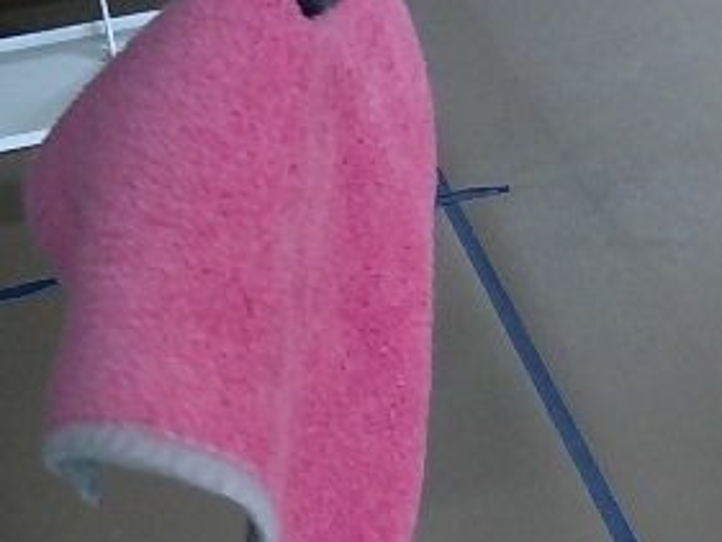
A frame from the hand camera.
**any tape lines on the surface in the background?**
Yes, there are tape lines on it.

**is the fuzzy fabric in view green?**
No, the fuzzy fabric is pink.

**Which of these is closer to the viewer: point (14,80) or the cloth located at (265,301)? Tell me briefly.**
The cloth located at (265,301).

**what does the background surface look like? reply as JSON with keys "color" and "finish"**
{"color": "grayish brown", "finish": "plain and matte"}

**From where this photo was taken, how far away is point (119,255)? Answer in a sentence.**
I'd estimate 229 mm.

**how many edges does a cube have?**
12 edges

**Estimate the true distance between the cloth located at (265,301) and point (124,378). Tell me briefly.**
Estimated: 40 mm.

